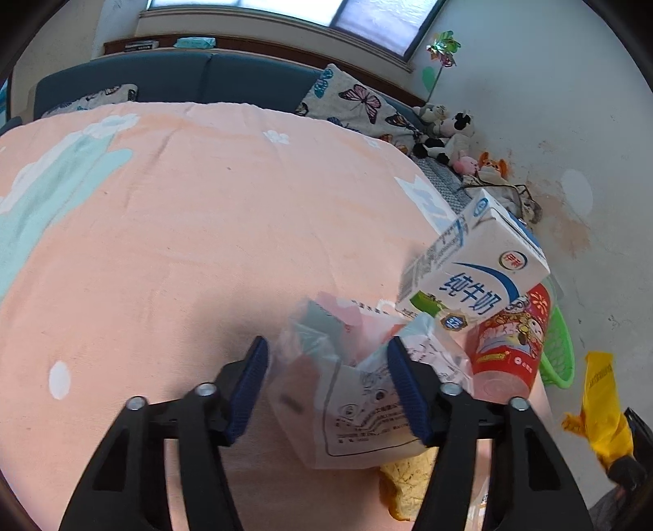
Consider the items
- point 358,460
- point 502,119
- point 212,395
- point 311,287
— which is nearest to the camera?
point 212,395

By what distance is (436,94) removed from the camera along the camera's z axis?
3.815 feet

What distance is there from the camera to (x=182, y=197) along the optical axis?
6.80 inches

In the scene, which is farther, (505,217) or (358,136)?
(358,136)

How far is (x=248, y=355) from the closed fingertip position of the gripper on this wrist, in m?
0.047

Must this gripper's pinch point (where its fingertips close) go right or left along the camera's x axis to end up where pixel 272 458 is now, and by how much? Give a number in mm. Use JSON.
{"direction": "left", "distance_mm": 26}

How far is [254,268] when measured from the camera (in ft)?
0.531

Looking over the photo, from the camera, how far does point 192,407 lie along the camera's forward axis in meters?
0.064

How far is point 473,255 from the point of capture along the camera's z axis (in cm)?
13.0

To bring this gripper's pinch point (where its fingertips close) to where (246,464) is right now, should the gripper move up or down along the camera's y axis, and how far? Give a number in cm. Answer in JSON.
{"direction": "down", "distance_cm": 5.4}

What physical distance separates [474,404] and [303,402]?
67 millimetres

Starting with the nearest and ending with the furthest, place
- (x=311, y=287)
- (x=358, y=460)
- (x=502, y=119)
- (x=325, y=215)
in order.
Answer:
(x=358, y=460), (x=311, y=287), (x=325, y=215), (x=502, y=119)

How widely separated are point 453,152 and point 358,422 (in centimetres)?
130.8

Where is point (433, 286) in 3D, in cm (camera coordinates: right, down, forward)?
(7.3, 0.5, 15.9)

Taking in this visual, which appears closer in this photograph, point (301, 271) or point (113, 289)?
point (113, 289)

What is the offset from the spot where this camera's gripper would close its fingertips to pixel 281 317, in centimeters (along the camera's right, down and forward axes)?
(-2.6, -1.1, 1.8)

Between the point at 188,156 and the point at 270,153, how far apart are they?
0.095m

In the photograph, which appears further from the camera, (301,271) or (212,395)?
(301,271)

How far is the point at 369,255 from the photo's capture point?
0.708ft

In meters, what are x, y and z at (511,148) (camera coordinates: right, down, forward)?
(0.895, -0.620, 0.841)

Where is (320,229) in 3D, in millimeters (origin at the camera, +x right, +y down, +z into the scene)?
(-4, -41, 211)

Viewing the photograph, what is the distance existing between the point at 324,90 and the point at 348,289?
40.61 inches

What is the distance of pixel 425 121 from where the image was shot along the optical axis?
3.592 feet

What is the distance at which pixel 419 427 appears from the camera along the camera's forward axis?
0.219ft

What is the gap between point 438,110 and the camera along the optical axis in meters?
1.045

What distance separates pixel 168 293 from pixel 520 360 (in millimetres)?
232

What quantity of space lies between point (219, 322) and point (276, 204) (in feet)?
0.393
